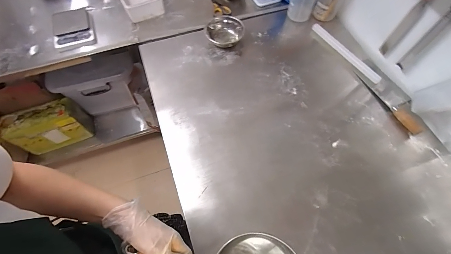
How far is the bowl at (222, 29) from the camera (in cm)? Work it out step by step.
Edge pixels: (204, 31), (244, 31)
True size ~ 15.2 cm
Size in the image = 244 - 204 = 40 px
Focal length ~ 230 px
Distance from the camera = focal length * true size / size in the image = 230 * 15.2 / 40 = 87.4 cm
